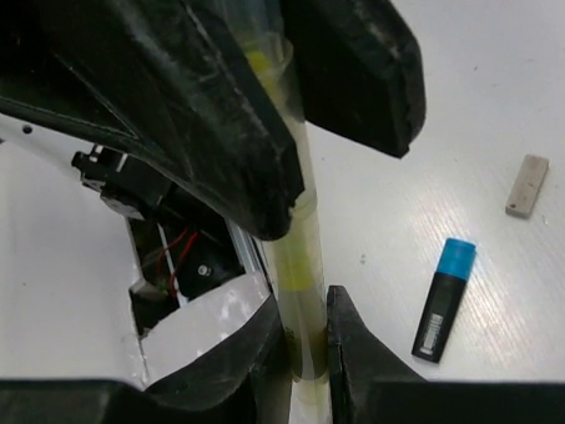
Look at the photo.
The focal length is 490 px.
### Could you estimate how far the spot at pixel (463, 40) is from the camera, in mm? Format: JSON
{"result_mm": 491}

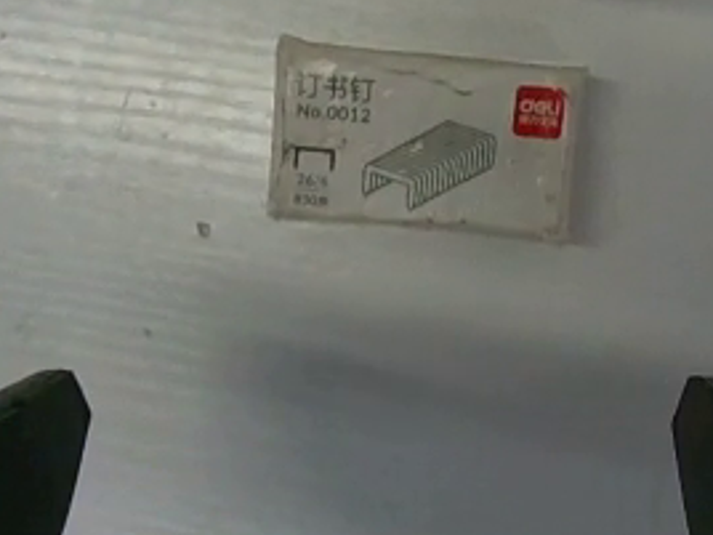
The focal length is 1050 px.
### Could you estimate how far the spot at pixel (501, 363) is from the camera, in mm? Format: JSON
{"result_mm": 195}

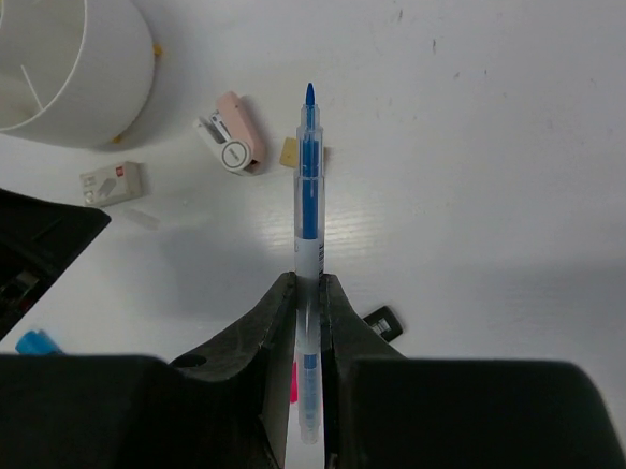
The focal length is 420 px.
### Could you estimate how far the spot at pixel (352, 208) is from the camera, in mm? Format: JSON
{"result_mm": 327}

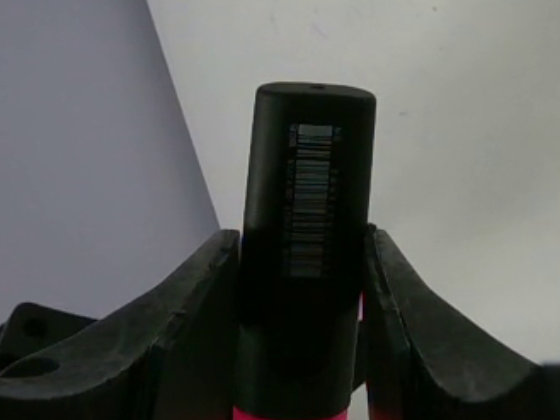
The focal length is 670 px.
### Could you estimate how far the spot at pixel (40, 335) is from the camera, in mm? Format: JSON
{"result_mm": 216}

